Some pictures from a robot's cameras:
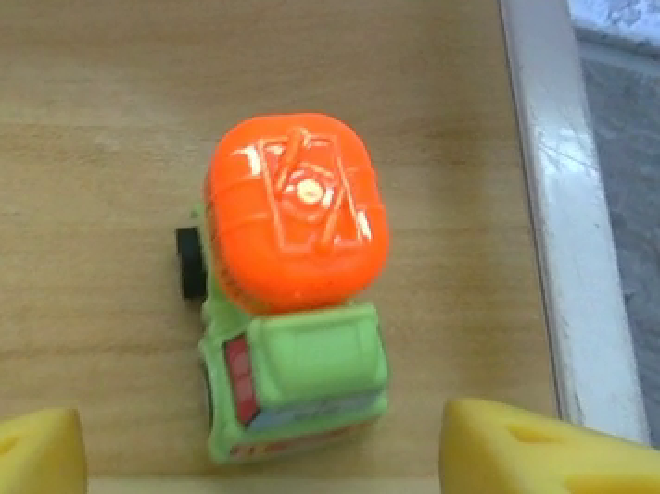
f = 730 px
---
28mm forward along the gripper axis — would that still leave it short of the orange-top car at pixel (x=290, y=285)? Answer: No
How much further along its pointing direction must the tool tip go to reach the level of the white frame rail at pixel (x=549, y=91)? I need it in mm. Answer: 52mm
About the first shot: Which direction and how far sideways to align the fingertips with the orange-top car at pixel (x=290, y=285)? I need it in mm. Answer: Right: 4mm
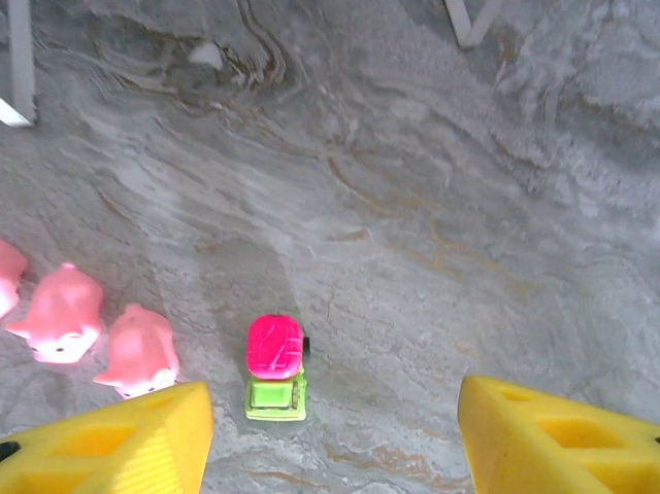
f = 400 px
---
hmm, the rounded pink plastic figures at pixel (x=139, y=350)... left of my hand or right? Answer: Left
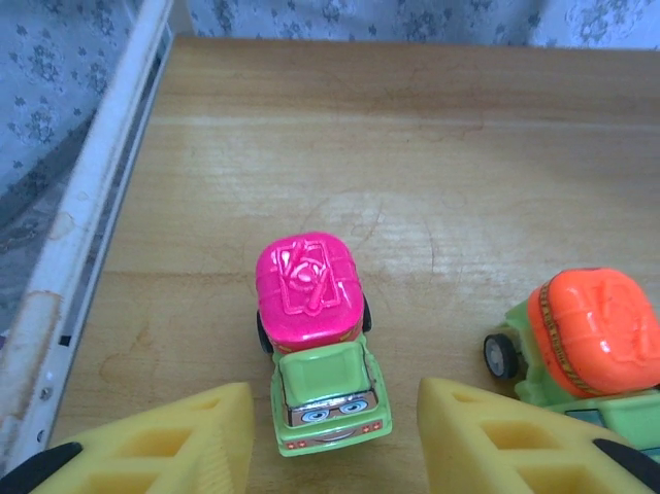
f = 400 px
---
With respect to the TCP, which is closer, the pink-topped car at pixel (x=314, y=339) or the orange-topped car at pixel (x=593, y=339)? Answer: The pink-topped car
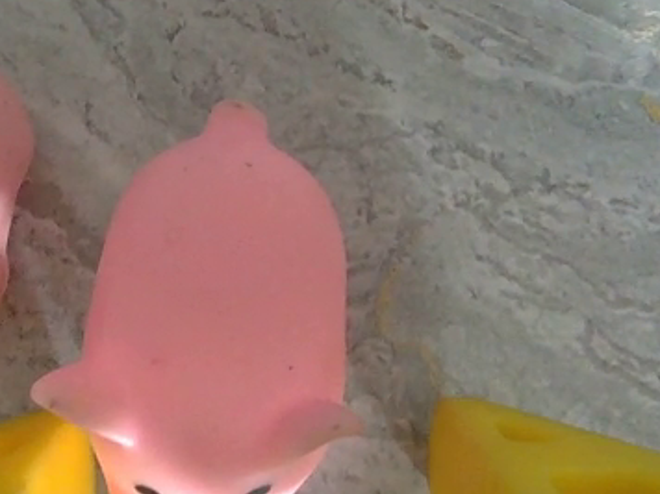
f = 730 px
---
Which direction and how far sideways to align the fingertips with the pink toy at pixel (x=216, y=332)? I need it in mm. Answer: Left: 5mm
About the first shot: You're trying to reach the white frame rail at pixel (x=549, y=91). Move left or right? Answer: Right
